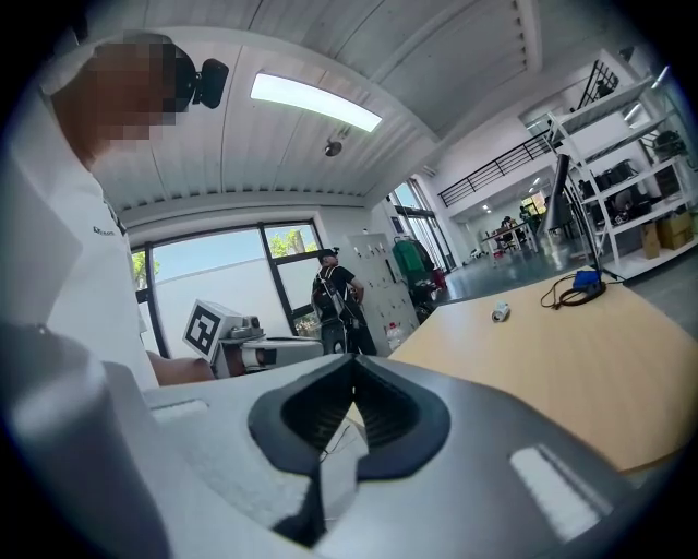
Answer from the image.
If I'm looking through this camera, how far away is the spot at pixel [283, 204]?

2.19 m

Estimate, in the real 3D scene, the distance from the spot at pixel [394, 240] to the spot at pixel [396, 185].

1.10 m

I'd like the distance from the camera to the spot at pixel [261, 236].

2.19 m

2 m: is the spot at pixel [396, 185] farther than that from the camera?

yes

How far is the spot at pixel [394, 240] from me, looking through this camera?

3.33 m

Say the depth of the spot at pixel [277, 318].

2.07 m

